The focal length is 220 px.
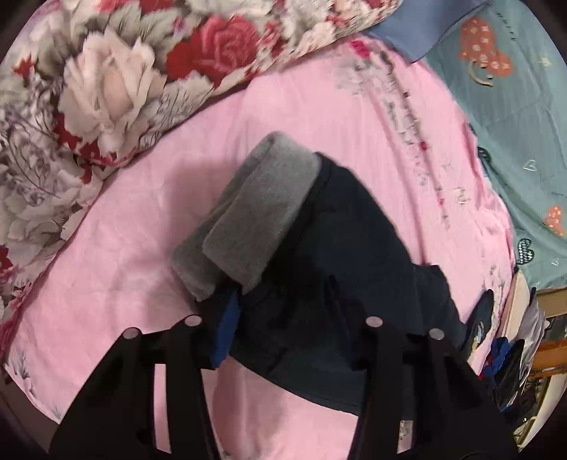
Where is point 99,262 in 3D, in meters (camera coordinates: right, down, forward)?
(-0.125, 0.025, 0.107)

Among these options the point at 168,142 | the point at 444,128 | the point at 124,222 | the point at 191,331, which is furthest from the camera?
the point at 444,128

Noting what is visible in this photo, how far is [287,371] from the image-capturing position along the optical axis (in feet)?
0.405

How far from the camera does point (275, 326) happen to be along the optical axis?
0.397 ft

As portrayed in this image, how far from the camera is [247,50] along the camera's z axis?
12.5 cm

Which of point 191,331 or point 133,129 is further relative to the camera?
point 133,129

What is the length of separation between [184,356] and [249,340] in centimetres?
6.9

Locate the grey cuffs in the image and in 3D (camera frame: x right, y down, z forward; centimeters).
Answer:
[248,219], at (-2.0, -0.3, 12.3)

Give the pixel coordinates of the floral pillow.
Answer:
(106, 88)

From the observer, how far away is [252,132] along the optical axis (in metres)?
0.171

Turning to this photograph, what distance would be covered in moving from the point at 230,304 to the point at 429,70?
1.890 feet

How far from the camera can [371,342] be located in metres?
0.069

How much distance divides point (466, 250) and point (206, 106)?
0.451 metres

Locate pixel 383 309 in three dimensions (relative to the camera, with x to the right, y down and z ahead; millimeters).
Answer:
(76, 63, 143)

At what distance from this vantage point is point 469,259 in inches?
11.73

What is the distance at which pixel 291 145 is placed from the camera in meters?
0.143

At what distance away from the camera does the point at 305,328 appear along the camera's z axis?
123mm

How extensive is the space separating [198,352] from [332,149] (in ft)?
0.667

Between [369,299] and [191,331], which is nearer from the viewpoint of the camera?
[191,331]
